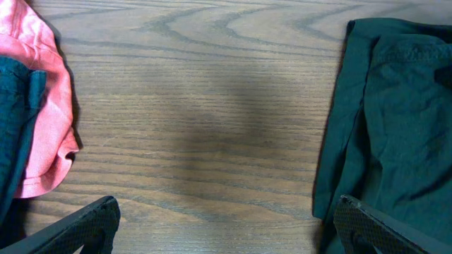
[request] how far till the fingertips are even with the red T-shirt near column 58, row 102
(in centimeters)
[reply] Roughly 17 cm.
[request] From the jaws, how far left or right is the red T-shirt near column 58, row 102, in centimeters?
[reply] Estimate: 19 cm to the left.
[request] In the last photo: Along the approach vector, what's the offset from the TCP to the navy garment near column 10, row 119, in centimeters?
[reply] I'd say 12 cm.
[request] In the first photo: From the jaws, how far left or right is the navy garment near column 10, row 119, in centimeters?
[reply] 20 cm to the left, roughly.
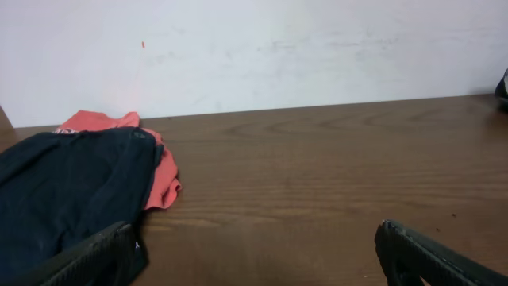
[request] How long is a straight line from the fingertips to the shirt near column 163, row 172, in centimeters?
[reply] Around 32 cm to the shirt near column 163, row 172.
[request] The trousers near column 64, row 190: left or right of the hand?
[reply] The answer is left.
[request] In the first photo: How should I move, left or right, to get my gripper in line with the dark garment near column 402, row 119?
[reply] Right, judging by the image.
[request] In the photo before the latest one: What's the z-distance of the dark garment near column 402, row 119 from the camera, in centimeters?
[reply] Somewhere near 26 cm.
